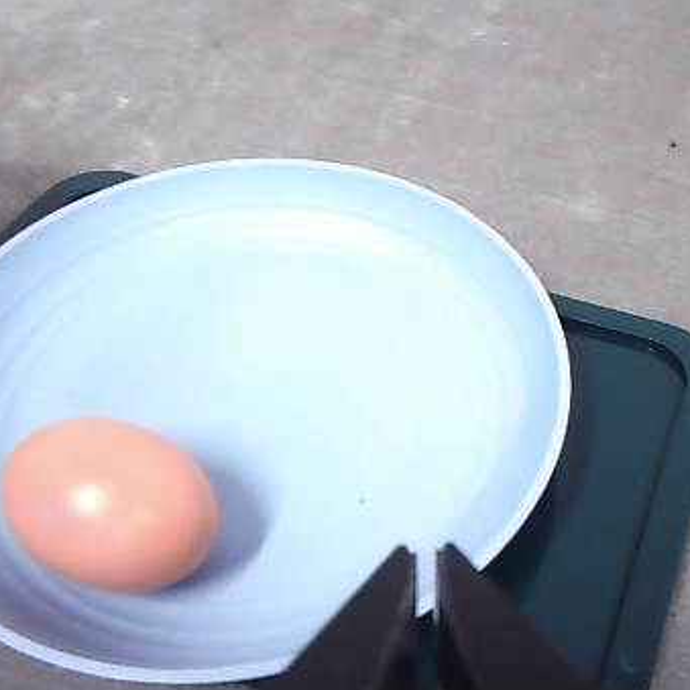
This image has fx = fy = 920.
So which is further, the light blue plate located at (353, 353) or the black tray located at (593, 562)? The light blue plate is further away.
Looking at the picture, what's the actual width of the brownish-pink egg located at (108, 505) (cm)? It measures about 5.6 cm.
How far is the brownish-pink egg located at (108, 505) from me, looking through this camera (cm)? 22.7 cm or so.
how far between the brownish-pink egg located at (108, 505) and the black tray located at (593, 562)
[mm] It's about 133 mm.
